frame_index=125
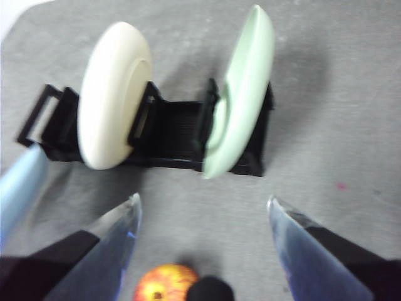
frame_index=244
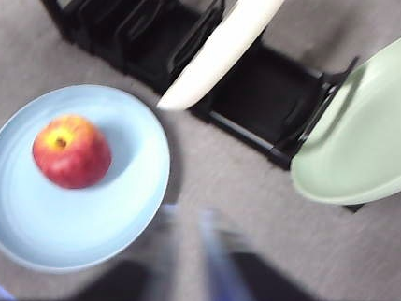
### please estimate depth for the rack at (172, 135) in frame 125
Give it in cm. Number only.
45.3

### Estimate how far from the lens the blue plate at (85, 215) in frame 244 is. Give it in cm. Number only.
43.3

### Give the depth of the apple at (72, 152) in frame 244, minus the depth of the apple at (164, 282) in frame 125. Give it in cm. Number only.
9.9

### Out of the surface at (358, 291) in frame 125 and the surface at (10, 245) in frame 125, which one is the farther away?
surface at (10, 245) in frame 125

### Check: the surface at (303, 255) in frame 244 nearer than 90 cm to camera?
Yes.

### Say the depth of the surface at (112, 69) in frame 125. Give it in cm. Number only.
30.1

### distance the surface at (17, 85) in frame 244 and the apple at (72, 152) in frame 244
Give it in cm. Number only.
17.0

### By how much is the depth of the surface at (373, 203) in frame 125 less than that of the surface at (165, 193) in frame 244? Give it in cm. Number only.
12.8

